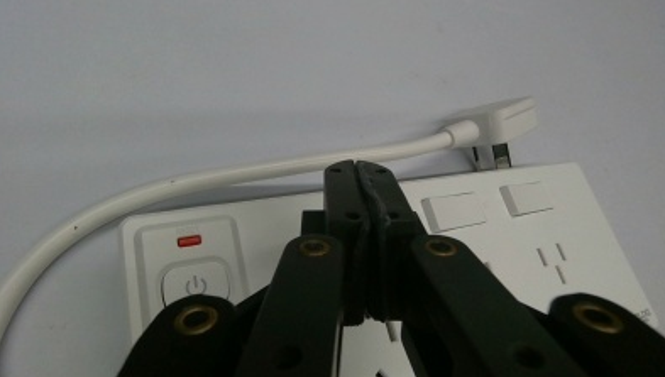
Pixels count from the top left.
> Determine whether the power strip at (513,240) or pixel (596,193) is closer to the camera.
Going with the power strip at (513,240).
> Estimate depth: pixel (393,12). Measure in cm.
Depth: 21.9 cm.
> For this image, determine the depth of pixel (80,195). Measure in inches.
Roughly 5.0 in.
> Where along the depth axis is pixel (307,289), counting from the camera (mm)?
62 mm, roughly.
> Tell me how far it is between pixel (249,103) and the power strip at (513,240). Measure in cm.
roughly 12.8 cm
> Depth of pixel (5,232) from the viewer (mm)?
The camera is 115 mm from pixel (5,232).
